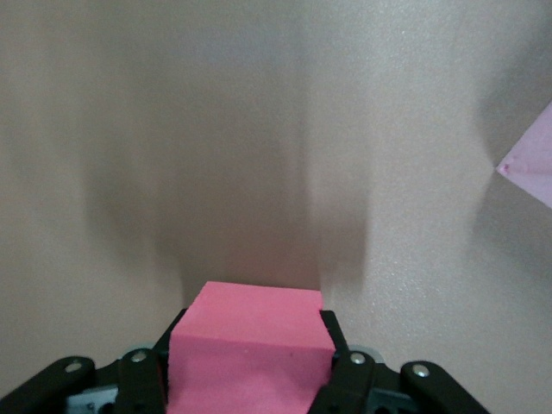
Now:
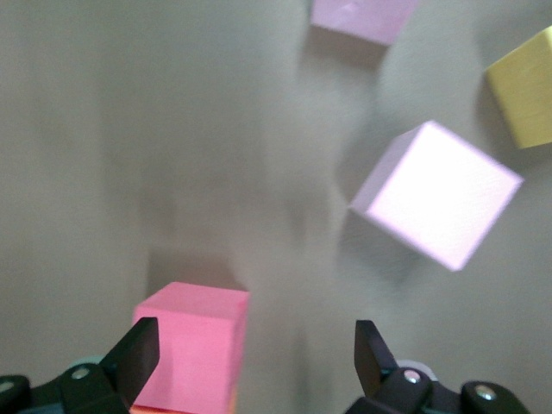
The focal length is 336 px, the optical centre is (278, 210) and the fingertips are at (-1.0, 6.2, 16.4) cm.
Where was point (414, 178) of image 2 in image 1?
out of view
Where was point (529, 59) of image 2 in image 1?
out of view
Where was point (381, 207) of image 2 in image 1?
out of view
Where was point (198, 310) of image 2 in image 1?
[265, 330]
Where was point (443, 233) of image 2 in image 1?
out of view
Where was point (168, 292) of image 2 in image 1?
[210, 301]
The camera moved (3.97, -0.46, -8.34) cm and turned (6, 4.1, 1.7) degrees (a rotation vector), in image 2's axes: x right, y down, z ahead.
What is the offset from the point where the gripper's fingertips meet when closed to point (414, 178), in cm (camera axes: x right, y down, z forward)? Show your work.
Same point in image 1: out of view, so can't triangulate
Depth by eye ≈ 18.2 cm
Right of the camera = (x - centre x) * depth / focal length = (414 - 278) * 18.2 / 336 = 7.4 cm
Down from the camera = (y - centre y) * depth / focal length = (178 - 210) * 18.2 / 336 = -1.7 cm
From the fingertips = (right, down, depth) - fingertips = (7.4, -1.7, 18.2) - (-1.0, 6.2, 16.4) = (8.4, -7.9, 1.8) cm
If I closed now, would that point be between the fingertips? no
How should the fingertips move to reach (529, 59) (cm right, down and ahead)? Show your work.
Same point in image 1: out of view, so can't triangulate
Depth by eye ≈ 20.5 cm
Right of the camera ≈ 15.5 cm
Down from the camera ≈ -9.4 cm
From the fingertips = (right, down, depth) - fingertips = (15.5, -9.4, 20.5) - (-1.0, 6.2, 16.4) = (16.5, -15.6, 4.1) cm
If I closed now, would that point be between the fingertips? no
